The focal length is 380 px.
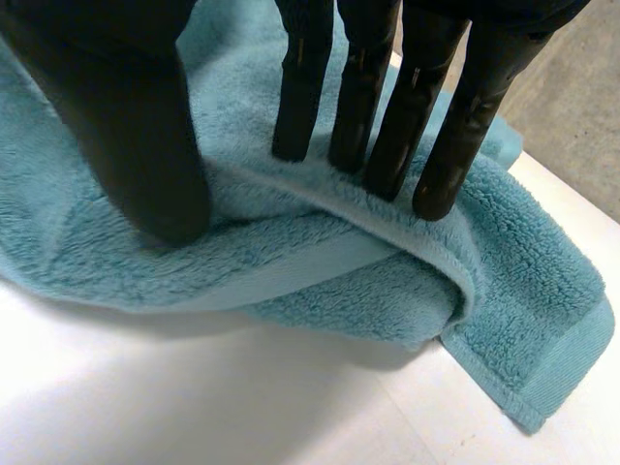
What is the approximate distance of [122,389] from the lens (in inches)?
7.83

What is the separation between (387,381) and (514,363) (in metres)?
0.089

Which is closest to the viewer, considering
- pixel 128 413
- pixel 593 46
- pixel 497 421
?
pixel 128 413

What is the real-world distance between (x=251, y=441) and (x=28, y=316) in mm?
139

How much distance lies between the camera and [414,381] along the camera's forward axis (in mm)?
247

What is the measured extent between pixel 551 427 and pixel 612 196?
0.403 m

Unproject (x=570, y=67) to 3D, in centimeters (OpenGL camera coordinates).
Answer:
(37.1, 22.8, -53.1)

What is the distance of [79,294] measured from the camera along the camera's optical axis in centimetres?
19.5

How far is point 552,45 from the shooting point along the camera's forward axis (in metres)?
0.542

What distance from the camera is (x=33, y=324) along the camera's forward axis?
0.676ft

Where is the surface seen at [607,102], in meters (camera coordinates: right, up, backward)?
(0.404, 0.171, -0.507)

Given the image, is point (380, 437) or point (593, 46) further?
point (593, 46)

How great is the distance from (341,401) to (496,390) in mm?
112

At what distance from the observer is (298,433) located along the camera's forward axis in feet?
0.679

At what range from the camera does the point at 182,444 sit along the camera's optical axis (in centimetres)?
19.1

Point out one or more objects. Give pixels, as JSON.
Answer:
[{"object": "towel", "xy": [523, 263]}]

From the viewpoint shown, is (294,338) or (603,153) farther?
(603,153)

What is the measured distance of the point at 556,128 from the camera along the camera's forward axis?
0.553 meters
